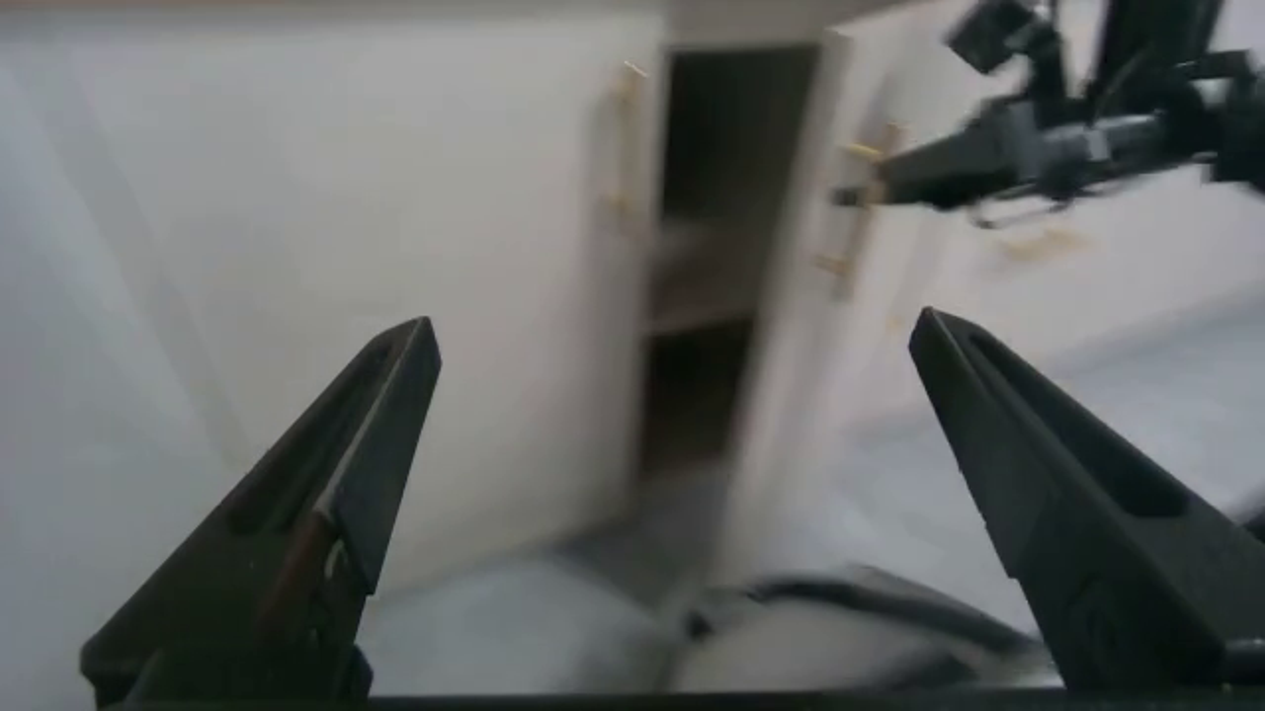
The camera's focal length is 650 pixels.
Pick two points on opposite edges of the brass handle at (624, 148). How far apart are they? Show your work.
True size ~ 12.9 cm
Opposite edges: (618, 215), (633, 64)
Apparent size = sqrt((633 - 618)**2 + (215 - 64)**2) = 152 px
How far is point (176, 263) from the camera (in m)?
0.44
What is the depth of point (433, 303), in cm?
55.2
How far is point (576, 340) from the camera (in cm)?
65.1
